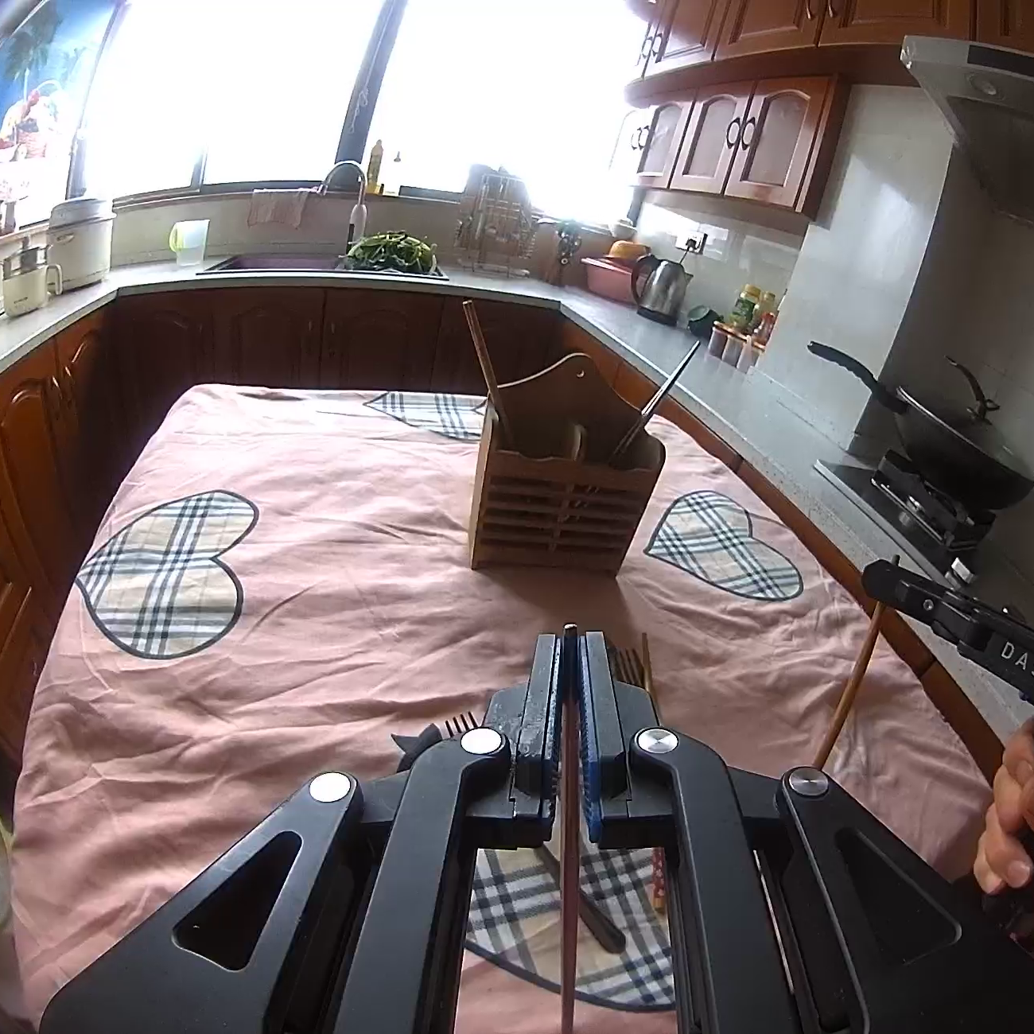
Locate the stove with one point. <926, 509>
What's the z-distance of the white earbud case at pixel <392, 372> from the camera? I don't see the white earbud case anywhere in the frame.
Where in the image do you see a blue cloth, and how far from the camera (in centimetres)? I can't answer that: there isn't a blue cloth in the photo.
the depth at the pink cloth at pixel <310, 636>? By my estimate, the pink cloth at pixel <310, 636> is 31.5 cm from the camera.
